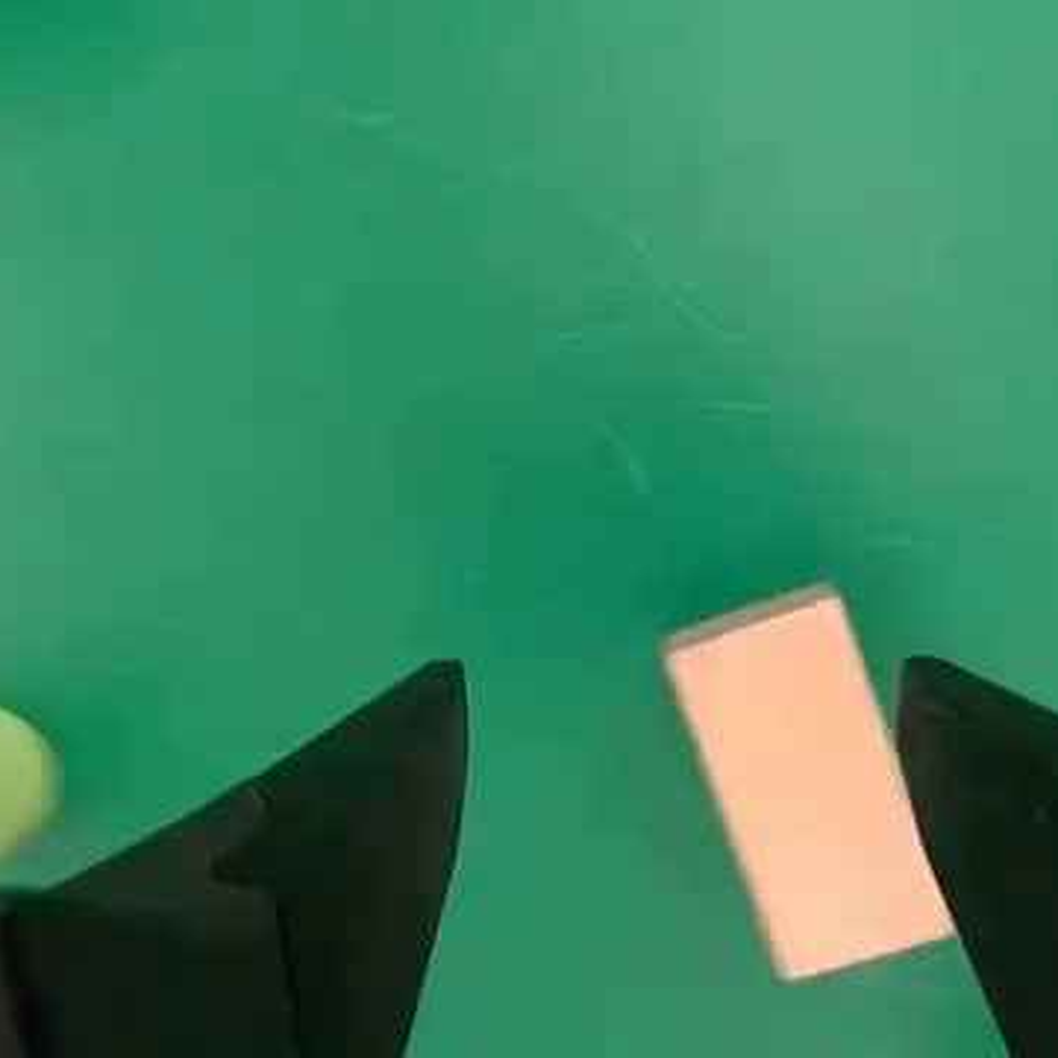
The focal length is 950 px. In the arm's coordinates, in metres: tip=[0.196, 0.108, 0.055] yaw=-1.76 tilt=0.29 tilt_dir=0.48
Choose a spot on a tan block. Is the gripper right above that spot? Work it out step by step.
Tan block: at (803, 777)
Where the gripper would land: (708, 590)
Offset right in the image: about 0.017 m
Offset up in the image: about -0.029 m
Image right, in the arm's axes = (cos(yaw), sin(yaw)) = (cos(-1.76), sin(-1.76)) = (-0.188, -0.982)
Image up, in the arm's axes = (-sin(yaw), cos(yaw)) = (0.982, -0.188)
Move = offset right * image right + offset up * image up = 0.017 * (-0.188, -0.982) + (-0.029) * (0.982, -0.188) = (-0.032, -0.011) m
Goal = tip + move = (0.196, 0.108) + (-0.032, -0.011) = (0.164, 0.097) m
Length of the move = sqrt((-0.032)^2 + (-0.011)^2) = 0.034 m
Lined up (within 0.02 m)? 0.034 >= 0.02, so no
